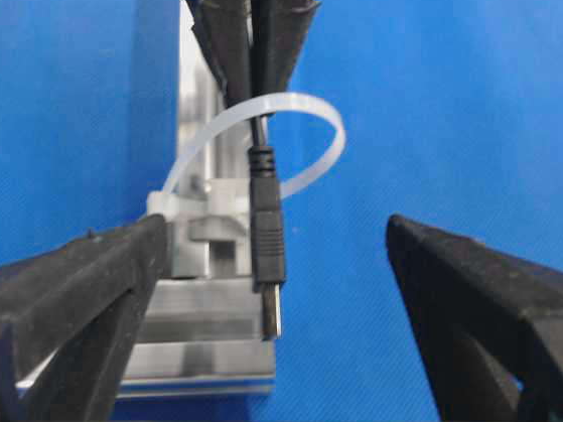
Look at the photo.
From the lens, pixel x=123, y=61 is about 252 millimetres away.
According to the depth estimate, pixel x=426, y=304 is 128 millimetres from the camera.
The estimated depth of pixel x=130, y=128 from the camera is 238 millimetres.
